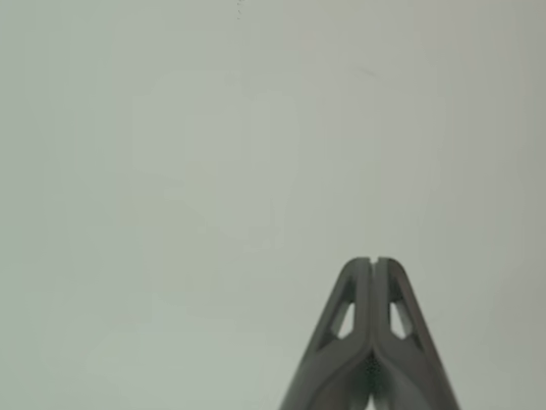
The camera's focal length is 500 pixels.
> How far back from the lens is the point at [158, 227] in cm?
Estimated at 63.5 centimeters.
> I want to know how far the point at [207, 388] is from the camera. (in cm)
Maybe 73.3 centimeters.
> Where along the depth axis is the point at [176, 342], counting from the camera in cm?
Roughly 70.5 centimeters.
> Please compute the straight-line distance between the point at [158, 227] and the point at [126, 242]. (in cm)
About 4.6 centimeters, straight-line.
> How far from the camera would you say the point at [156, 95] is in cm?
56.8 centimeters or so.
